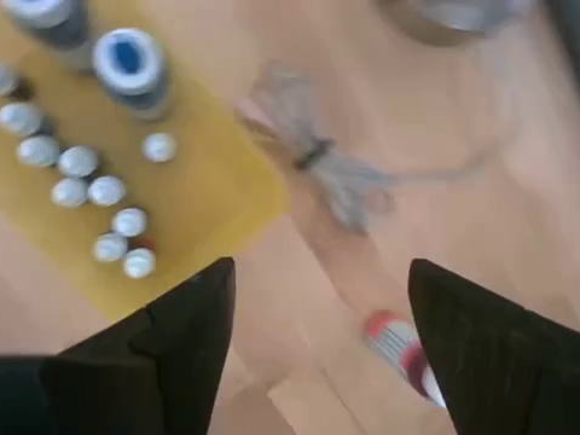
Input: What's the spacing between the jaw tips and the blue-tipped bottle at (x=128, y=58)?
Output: 0.147 metres.
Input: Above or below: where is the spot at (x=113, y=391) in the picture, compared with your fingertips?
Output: Below.
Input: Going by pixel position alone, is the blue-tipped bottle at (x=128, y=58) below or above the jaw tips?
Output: Above.
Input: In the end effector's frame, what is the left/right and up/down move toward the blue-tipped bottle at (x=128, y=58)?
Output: Left: 0.088 metres / up: 0.061 metres.
